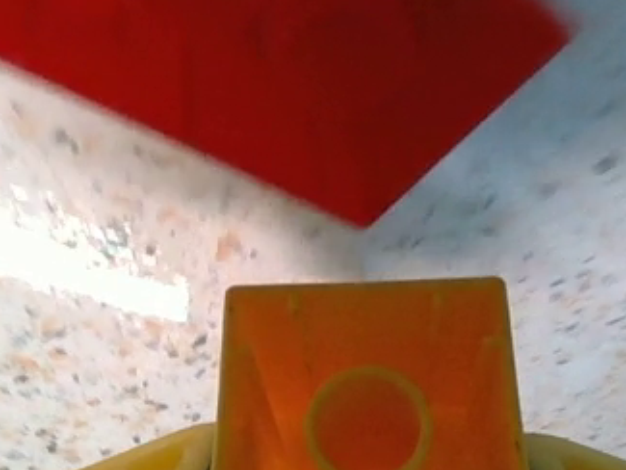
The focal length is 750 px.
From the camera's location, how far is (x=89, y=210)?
0.108 meters

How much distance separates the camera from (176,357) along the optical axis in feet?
0.448

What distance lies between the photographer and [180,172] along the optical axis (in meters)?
0.105

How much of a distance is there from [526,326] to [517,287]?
14 mm

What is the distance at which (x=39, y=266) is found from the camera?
0.115 m

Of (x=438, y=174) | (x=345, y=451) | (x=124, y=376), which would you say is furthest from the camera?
(x=124, y=376)

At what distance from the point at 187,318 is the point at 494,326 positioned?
2.36 inches

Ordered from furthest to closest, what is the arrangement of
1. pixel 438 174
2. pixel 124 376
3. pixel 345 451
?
pixel 124 376 > pixel 438 174 > pixel 345 451

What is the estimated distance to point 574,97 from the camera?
0.342 feet

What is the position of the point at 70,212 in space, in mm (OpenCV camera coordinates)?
(-34, -3, 107)

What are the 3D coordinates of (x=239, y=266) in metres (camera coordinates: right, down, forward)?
(-0.011, 0.005, 0.121)

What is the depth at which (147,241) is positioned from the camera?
114 millimetres

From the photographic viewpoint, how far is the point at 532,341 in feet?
0.496

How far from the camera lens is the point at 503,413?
8.1cm

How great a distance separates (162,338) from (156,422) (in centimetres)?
2.8

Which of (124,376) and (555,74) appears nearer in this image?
(555,74)

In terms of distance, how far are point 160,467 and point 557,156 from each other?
0.236ft

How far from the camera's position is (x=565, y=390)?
0.169 meters

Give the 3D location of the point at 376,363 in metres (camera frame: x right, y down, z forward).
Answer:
(0.007, 0.014, 0.085)

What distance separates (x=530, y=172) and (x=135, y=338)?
0.071m

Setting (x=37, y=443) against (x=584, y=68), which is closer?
(x=584, y=68)

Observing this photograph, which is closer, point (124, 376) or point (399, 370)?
point (399, 370)

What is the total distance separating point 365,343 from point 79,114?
46mm
